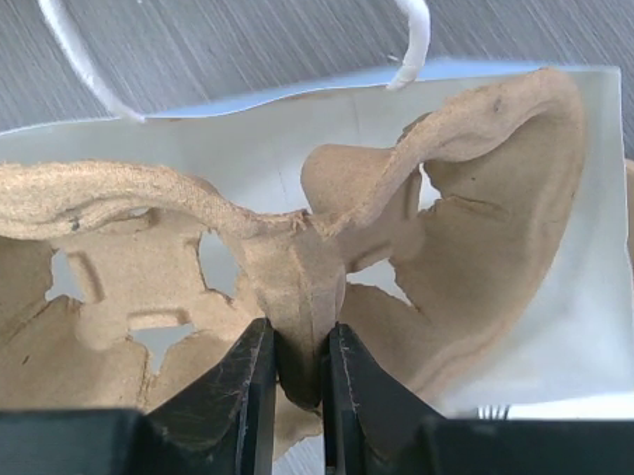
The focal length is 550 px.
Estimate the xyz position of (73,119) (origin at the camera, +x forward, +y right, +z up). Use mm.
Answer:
(469, -207, 100)

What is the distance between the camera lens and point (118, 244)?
5.78 inches

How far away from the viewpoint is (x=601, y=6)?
1.494 ft

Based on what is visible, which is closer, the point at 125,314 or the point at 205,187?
the point at 205,187

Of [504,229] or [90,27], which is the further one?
[90,27]

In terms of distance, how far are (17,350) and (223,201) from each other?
8.6 cm

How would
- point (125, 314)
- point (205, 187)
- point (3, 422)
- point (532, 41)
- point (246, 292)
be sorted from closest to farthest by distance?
point (3, 422), point (205, 187), point (246, 292), point (125, 314), point (532, 41)

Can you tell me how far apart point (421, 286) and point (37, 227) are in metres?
0.117

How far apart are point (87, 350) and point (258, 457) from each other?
0.106 metres

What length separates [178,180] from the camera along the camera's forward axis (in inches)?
4.48

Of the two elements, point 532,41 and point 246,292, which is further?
point 532,41

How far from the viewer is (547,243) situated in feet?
0.573

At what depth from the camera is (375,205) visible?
0.125 metres

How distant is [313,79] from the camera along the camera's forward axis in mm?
462

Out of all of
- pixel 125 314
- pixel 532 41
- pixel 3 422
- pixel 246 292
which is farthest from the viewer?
pixel 532 41

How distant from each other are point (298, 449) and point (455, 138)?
366mm

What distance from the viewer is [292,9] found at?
469 mm

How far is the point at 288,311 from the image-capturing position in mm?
129

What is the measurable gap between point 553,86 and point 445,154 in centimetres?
3.6

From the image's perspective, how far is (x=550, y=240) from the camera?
17.4cm

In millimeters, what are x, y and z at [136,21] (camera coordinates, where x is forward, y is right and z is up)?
(476, -154, 184)

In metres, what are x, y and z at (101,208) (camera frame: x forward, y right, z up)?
(0.118, -0.046, 0.006)
